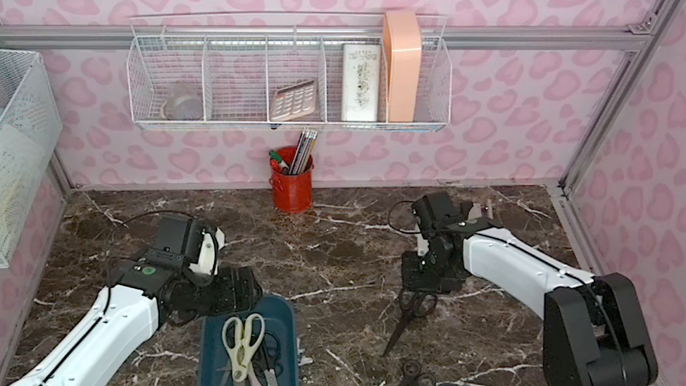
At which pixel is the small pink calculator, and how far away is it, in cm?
(293, 101), 96.1 cm
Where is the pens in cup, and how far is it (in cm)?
(305, 148), 113.9 cm
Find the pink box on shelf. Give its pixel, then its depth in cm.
(403, 42), 82.6 cm
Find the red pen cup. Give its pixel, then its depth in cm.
(290, 194), 117.4 cm
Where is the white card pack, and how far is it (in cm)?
(360, 63), 93.4 cm
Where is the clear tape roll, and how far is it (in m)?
(179, 108), 0.945 m
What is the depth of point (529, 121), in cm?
114.2
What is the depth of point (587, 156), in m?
1.171
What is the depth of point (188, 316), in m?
0.791
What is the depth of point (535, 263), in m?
0.621
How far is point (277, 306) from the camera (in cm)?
95.7
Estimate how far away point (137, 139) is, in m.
1.179
